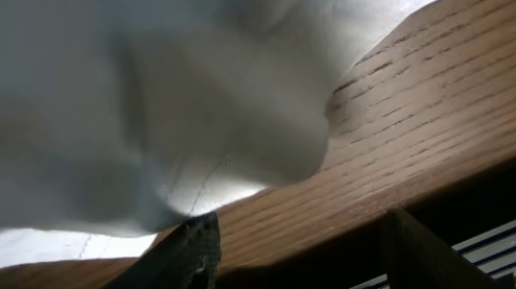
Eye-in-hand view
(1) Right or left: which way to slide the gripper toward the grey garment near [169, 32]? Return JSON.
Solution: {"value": "left"}
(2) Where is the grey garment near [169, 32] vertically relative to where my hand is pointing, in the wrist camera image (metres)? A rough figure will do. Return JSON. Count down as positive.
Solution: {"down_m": -0.05}
